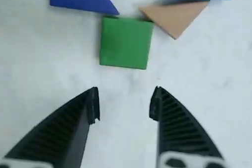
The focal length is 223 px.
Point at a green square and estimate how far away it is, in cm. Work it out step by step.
Location: (126, 42)
Edge pixels: (100, 39), (150, 44)
Span in pixels = sqrt((150 - 100)**2 + (44 - 39)**2) = 50 px
Actual span ~ 3.5 cm
Depth = focal length * actual span / span in pixels = 223 * 3.5 / 50 = 15.6 cm
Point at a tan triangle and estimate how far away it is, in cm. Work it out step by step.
Location: (174, 17)
Edge pixels: (174, 3), (178, 38)
Span in pixels = sqrt((178 - 174)**2 + (38 - 3)**2) = 35 px
Actual span ~ 2.3 cm
Depth = focal length * actual span / span in pixels = 223 * 2.3 / 35 = 14.7 cm
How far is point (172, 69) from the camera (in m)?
0.172
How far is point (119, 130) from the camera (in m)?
0.192
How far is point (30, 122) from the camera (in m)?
0.193
